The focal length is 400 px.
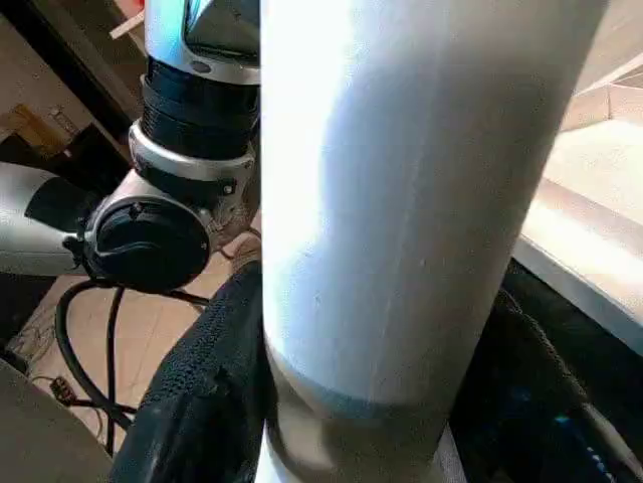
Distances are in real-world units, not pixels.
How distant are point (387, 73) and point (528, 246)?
250mm

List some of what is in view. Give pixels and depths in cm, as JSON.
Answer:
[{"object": "leg", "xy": [401, 202], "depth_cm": 4.8}]

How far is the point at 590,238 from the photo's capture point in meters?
0.239

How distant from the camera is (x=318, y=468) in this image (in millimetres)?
73

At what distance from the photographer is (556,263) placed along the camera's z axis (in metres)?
0.239

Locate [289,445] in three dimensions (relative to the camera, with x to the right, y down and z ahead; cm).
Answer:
(-0.6, 3.8, 7.3)

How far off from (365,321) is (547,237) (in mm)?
241

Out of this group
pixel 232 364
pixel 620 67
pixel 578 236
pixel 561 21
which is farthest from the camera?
pixel 620 67

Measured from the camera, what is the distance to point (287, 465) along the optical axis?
0.251 feet

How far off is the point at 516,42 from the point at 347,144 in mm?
20

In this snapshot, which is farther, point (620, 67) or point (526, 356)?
point (620, 67)

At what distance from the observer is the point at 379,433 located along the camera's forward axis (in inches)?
2.64

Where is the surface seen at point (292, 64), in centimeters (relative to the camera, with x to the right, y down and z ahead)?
(-0.4, -2.1, 4.7)

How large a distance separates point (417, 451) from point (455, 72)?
2.52 inches

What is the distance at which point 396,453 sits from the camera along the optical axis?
7.0 centimetres

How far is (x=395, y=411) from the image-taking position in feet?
0.213

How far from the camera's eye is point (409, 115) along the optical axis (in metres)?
0.043

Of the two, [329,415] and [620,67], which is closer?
[329,415]
